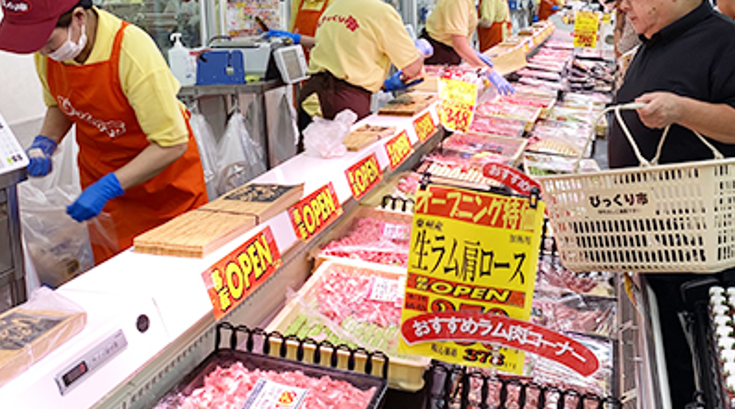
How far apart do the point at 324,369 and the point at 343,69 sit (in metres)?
2.44

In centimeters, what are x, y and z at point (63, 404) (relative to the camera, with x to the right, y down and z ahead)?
(-53, 35, 137)

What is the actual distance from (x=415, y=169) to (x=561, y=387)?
6.99 ft

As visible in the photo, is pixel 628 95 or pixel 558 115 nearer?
pixel 628 95

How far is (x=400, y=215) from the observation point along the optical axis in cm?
299

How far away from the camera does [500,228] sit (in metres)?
1.57

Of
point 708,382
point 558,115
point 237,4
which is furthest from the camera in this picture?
point 237,4

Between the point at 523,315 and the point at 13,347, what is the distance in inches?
38.0

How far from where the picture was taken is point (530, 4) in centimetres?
2105

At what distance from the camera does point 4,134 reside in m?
2.78

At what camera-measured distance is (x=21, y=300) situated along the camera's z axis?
3004 mm

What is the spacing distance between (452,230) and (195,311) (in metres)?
0.61

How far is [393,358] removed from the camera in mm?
1951

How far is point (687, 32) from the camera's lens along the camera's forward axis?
2.14m

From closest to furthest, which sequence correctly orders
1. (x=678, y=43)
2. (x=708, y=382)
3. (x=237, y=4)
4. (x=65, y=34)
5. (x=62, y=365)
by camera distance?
(x=62, y=365) < (x=708, y=382) < (x=678, y=43) < (x=65, y=34) < (x=237, y=4)

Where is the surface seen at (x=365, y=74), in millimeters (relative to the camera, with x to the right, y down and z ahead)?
(-8, -711, 4085)

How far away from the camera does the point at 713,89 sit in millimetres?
2077

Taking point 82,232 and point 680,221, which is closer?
point 680,221

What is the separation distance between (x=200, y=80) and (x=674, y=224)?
13.1ft

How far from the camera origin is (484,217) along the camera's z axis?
157cm

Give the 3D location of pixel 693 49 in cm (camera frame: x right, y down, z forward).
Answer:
(95, -45, 210)

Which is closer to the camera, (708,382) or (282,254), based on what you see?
(708,382)

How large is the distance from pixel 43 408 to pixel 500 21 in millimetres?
7782
